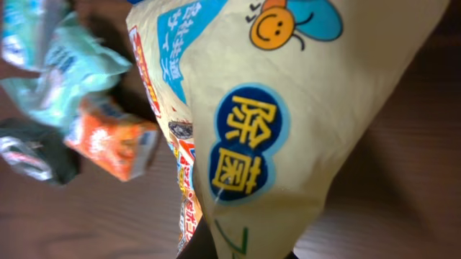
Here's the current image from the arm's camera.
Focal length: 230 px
What does the packet at (112, 137) measure across?
A) 68 millimeters
B) 128 millimeters
Answer: A
